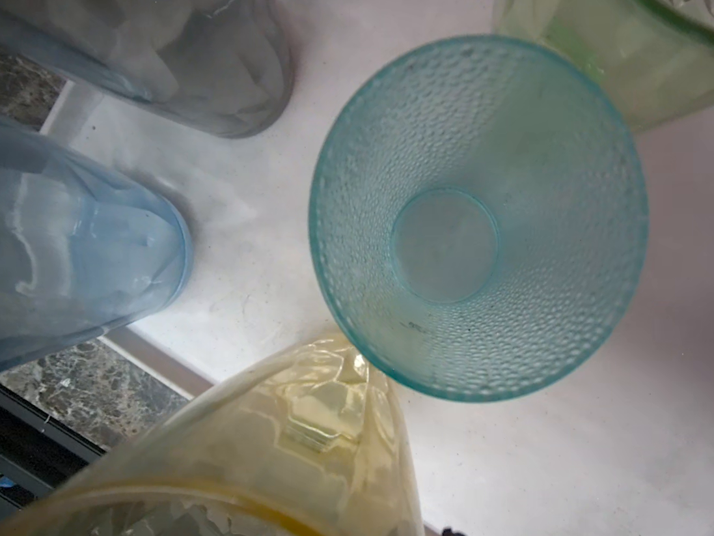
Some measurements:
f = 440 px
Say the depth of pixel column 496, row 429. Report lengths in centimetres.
21.0cm
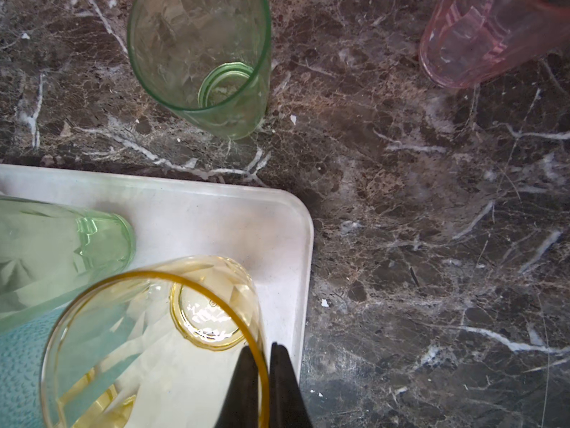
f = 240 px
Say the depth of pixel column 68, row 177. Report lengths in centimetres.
21.7cm
